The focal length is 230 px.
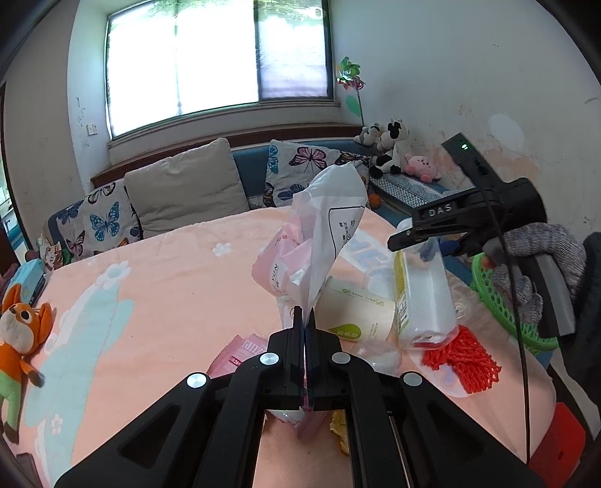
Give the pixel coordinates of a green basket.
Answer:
(499, 300)

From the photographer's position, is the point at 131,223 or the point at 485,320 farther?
the point at 131,223

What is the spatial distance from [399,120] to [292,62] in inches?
45.72

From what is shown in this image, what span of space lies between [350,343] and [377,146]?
134.7 centimetres

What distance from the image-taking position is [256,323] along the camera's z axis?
0.282 meters

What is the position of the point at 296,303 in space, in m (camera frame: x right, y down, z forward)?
(-0.002, 0.025, 0.121)

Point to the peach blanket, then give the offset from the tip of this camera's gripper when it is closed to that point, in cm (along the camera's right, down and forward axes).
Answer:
(150, 270), offset (-28.9, -0.6, 24.8)

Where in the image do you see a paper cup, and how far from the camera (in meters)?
[356,315], 0.223 meters

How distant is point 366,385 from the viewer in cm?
6.4

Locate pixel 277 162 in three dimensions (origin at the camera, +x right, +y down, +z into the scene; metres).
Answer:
(-0.118, -0.477, 1.125)

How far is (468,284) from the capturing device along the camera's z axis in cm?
69.2

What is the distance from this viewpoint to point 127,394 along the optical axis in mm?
180

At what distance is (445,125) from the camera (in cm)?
90.1

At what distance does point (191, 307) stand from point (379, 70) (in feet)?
5.751

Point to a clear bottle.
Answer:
(424, 289)

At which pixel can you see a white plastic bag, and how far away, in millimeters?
[330,222], 116 millimeters

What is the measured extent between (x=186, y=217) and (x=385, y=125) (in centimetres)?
136.7

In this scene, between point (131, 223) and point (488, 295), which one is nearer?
point (488, 295)

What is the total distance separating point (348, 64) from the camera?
3.434ft

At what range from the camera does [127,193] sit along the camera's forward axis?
91.5 cm

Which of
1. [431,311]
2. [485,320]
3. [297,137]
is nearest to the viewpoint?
[431,311]

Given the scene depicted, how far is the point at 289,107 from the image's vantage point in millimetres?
1662
